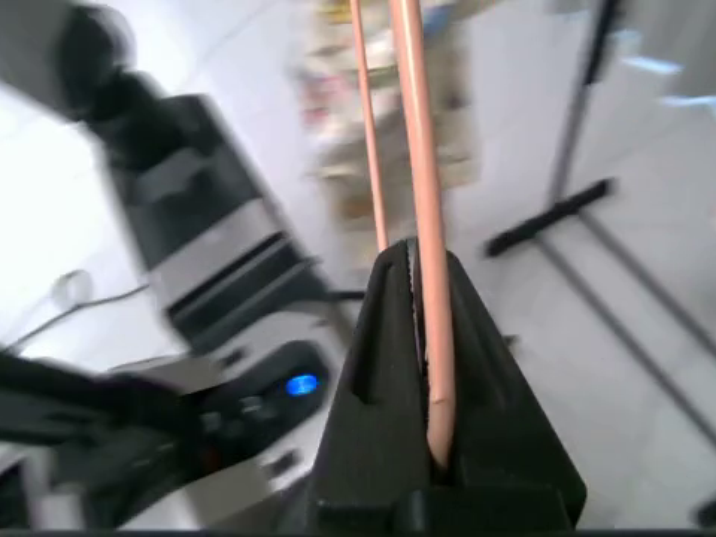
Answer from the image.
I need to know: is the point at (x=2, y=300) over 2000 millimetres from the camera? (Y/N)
N

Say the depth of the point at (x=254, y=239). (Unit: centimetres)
45.6 centimetres

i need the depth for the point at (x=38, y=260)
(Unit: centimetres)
154.9 centimetres

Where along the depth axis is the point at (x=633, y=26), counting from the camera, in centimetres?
148.8 centimetres

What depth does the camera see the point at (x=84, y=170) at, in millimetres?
1701 millimetres

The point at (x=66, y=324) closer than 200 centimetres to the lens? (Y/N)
Y

